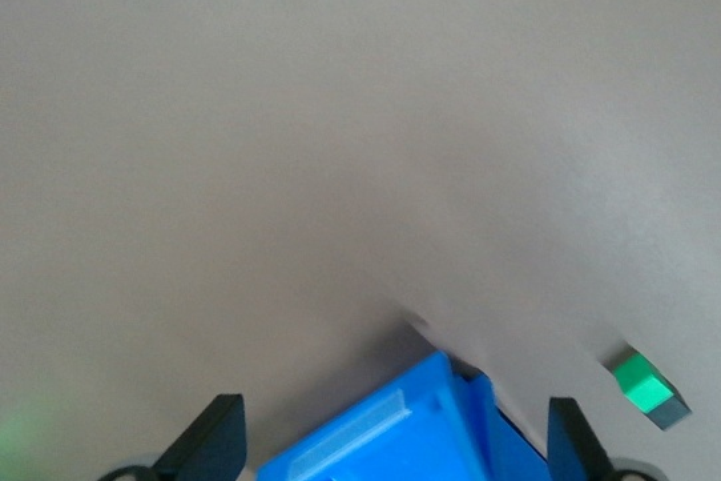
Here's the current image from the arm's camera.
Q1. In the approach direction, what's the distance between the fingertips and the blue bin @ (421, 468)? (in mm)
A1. The blue bin @ (421, 468): 358 millimetres.

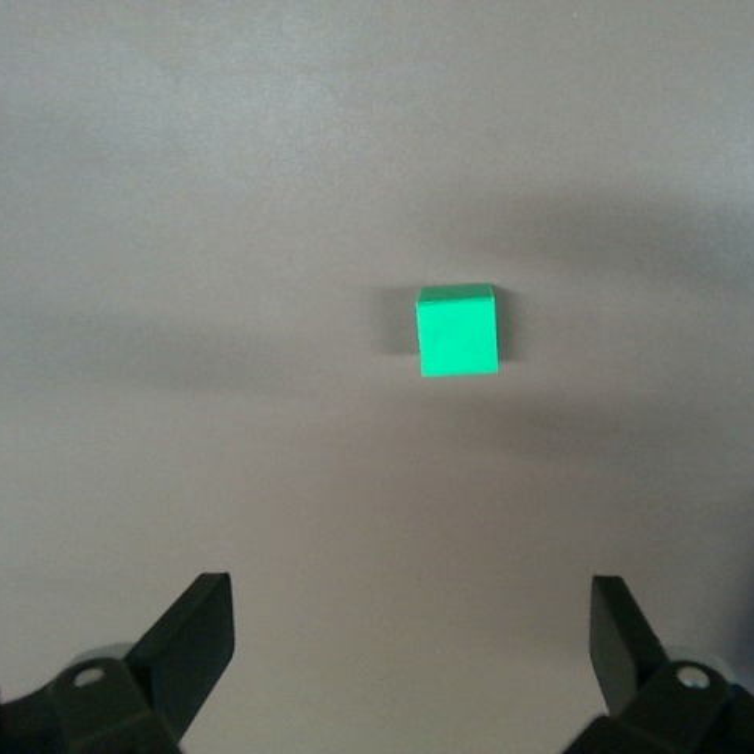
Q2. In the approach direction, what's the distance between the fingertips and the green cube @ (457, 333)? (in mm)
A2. The green cube @ (457, 333): 107 millimetres.

